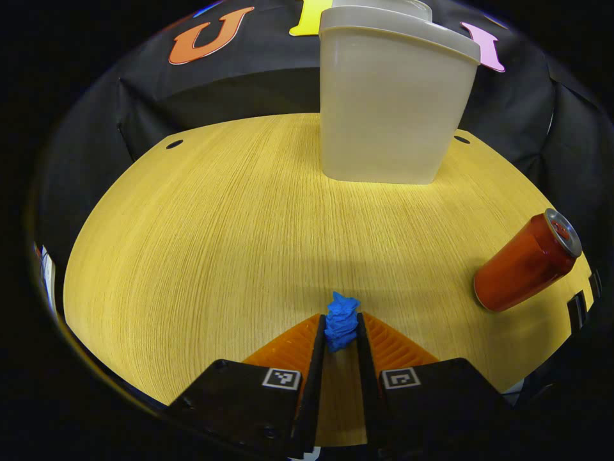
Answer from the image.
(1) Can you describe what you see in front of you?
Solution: I see a gripper with orange fingers holding a small crumpled blue item above a yellow wood-grain table, with a red can on the right, a pale plastic container at the back, and colourful letters on a black backdrop.
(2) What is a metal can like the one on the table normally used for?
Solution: It is normally used to hold a drink.
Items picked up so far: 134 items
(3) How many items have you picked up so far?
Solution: I have picked up 134 items so far.
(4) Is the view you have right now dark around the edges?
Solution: Yes, the corners and edges of the image are dark, while the middle is well lit.
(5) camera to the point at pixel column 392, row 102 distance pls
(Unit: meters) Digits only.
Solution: 0.155
